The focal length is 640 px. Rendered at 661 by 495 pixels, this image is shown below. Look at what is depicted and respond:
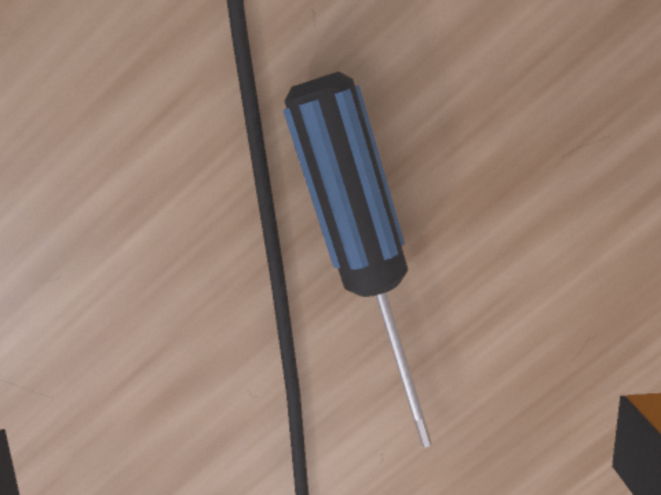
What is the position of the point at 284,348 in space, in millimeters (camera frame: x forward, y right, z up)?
(194, -14, -31)

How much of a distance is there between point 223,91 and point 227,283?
0.185 feet

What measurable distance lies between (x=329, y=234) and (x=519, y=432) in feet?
0.31

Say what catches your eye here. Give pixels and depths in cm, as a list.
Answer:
- screwdriver (351,201): 16.7 cm

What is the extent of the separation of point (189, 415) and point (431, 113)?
12.0cm

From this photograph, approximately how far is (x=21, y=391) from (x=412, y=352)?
0.404 ft

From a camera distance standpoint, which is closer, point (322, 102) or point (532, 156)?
point (322, 102)

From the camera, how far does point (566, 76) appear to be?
0.18 m

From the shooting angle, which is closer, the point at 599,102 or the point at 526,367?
the point at 599,102

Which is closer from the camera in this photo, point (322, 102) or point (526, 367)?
point (322, 102)

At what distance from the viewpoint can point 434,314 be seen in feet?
0.65

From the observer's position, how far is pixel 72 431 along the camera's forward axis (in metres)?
0.20

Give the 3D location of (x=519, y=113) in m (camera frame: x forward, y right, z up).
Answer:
(0.183, 0.054, 0.038)

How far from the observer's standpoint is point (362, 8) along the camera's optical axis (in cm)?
17.4

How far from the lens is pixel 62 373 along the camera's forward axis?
0.20 metres

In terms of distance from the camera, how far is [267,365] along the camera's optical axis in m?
0.20

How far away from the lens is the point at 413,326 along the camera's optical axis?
0.20 metres

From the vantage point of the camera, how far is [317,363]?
200 mm
